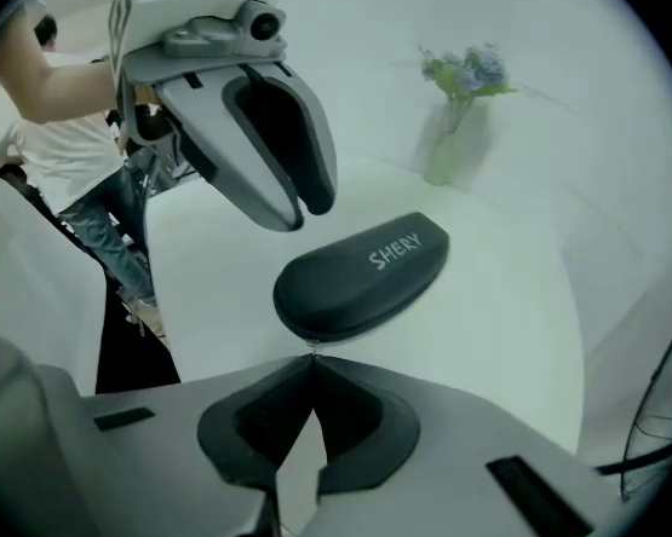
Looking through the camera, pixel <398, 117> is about 408 mm away.
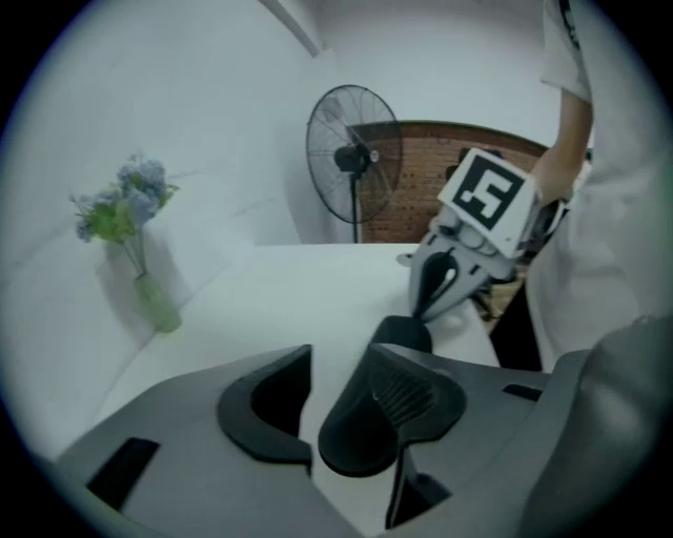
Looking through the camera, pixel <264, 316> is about 254 mm away.
